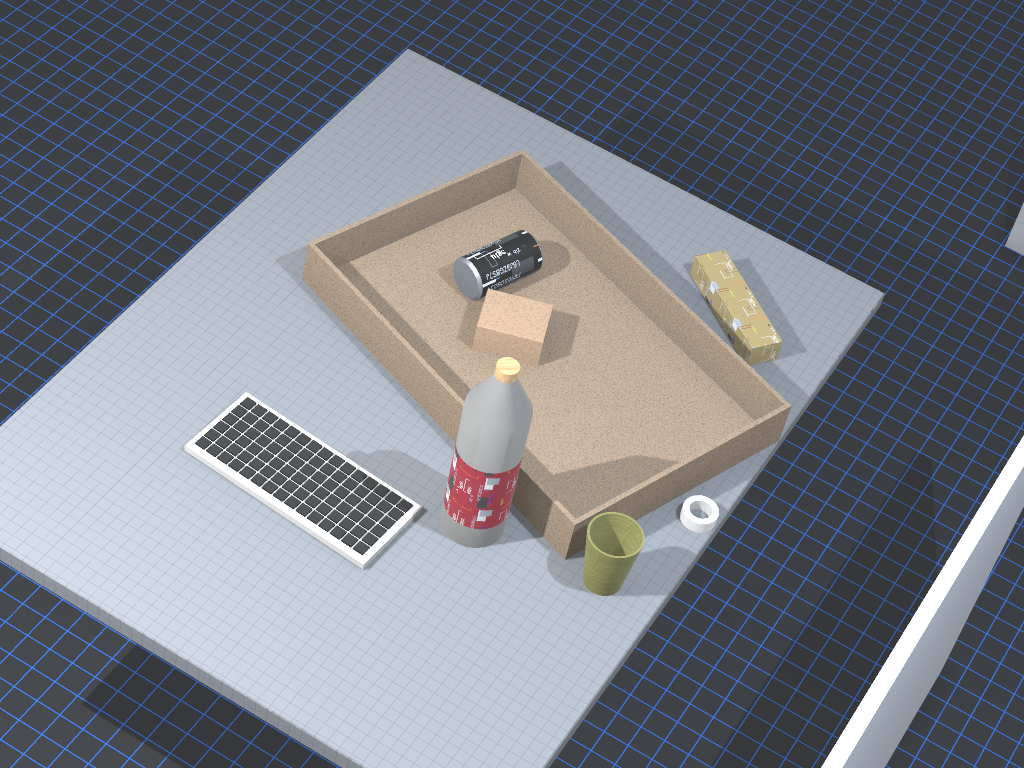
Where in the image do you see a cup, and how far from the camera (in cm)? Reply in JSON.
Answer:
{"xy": [610, 551], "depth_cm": 311.2}

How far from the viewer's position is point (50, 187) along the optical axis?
14.665 ft

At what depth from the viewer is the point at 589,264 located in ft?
11.51

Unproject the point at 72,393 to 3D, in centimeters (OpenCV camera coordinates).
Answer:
(-59.5, 1.3, 318.8)

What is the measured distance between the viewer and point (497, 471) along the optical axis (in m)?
3.00

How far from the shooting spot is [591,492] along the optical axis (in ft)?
10.53

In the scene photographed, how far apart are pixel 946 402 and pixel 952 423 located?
0.05 metres

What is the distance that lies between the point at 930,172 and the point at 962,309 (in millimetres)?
395

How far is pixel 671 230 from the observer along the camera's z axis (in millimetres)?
3591

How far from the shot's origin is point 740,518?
13.728 feet

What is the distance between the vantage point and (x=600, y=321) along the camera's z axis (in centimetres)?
343.2

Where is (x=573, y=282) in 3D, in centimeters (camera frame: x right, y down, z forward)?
(9.1, -15.0, 347.8)

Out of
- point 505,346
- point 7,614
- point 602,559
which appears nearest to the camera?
point 602,559

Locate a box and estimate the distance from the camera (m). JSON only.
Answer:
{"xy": [736, 308], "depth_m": 3.441}

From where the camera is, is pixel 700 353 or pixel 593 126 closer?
pixel 700 353

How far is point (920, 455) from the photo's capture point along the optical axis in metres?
4.36

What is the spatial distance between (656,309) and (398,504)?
54.3 centimetres

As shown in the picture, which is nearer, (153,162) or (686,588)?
(686,588)

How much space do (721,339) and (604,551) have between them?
0.41 meters
